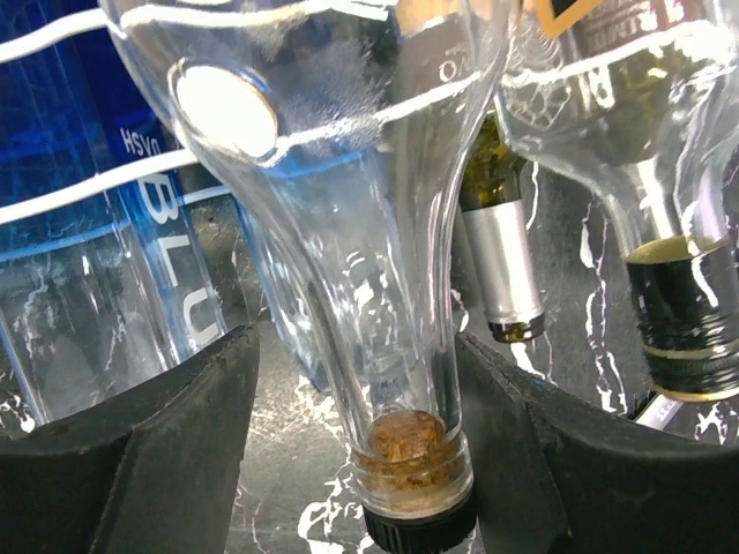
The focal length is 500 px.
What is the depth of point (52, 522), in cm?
5.5
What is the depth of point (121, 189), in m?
0.167
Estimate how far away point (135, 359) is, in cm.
24.0
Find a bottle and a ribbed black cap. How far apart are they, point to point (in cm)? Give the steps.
Bottle: pixel (490, 201), depth ≈ 23.0 cm
Ribbed black cap: pixel (392, 533), depth ≈ 11.9 cm
Gap in the image plane ≈ 11.1 cm
Depth gap = 23.0 − 11.9 = 11.1 cm
Total distance = √(gap in the image plane² + depth gap²) = √(11.1² + 11.1²) = 15.7 cm
